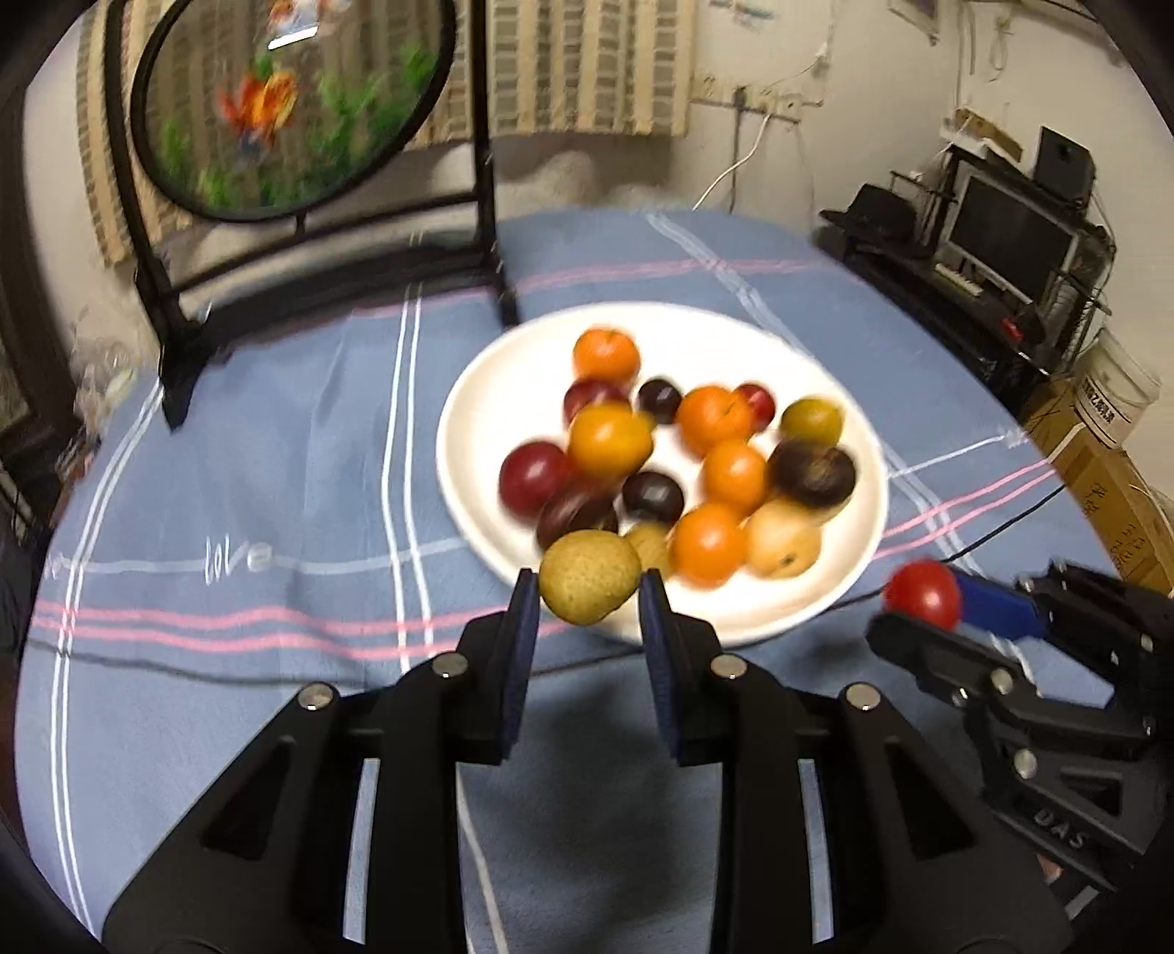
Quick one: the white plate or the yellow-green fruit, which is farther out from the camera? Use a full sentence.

Of the yellow-green fruit and the white plate, the more remote from the camera is the white plate.

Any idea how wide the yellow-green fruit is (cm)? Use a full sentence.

In reality, the yellow-green fruit is 2.6 cm wide.

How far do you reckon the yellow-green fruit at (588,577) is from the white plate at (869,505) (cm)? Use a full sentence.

A straight line from the yellow-green fruit to the white plate would be 18.1 cm long.

